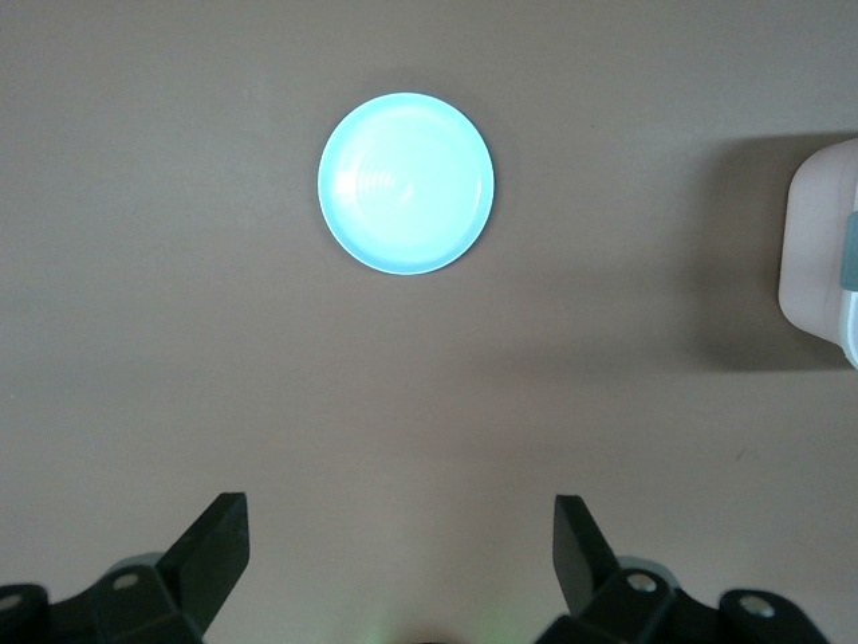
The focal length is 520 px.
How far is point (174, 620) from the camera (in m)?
0.09
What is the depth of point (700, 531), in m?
0.64
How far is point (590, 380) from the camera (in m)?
0.60
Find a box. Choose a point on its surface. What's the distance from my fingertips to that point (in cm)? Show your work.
Where the fingertips would meet: pixel (400, 524), depth ≈ 16.4 cm
Box: pixel (821, 256), depth ≈ 48.2 cm
Forward = object depth − fingertip depth = 48.2 − 16.4 = 31.8 cm
Right of the fingertips ≈ 37.3 cm
Down from the fingertips ≈ -12.9 cm
Straight-line distance = √(forward² + right² + down²) = √(31.8² + 37.3² + (-12.9)²) = 50.7 cm
